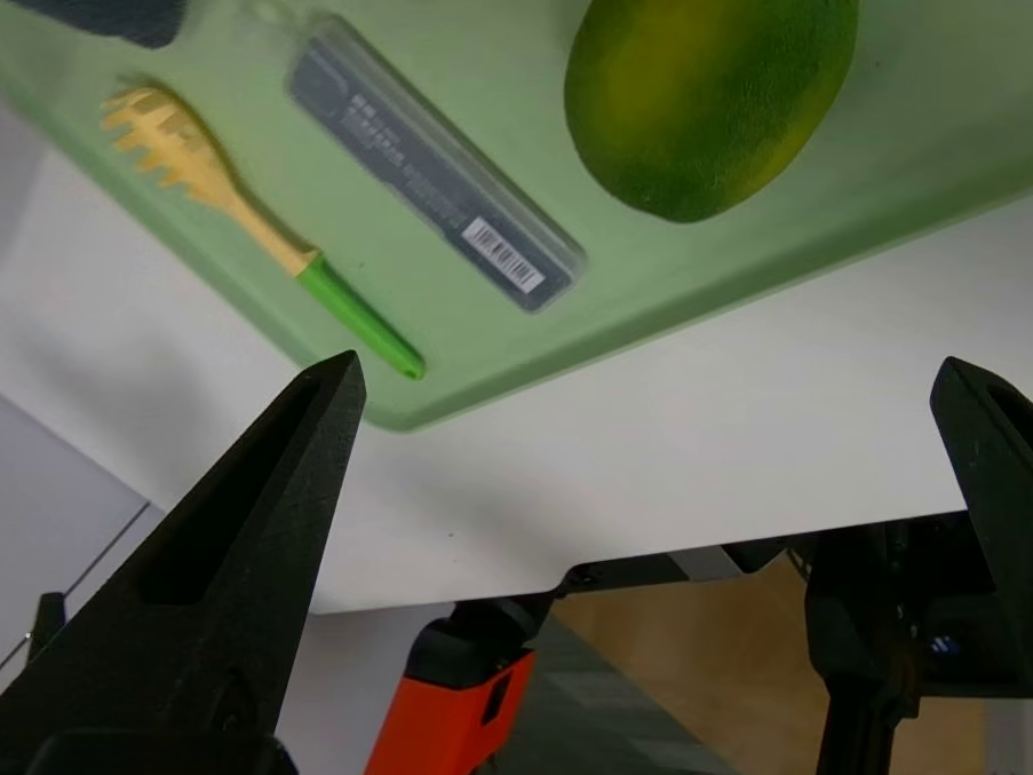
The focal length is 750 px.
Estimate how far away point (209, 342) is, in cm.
45.7
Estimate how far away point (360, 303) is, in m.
0.359
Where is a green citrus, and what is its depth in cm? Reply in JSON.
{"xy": [707, 94], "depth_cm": 16.8}
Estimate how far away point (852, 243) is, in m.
0.243
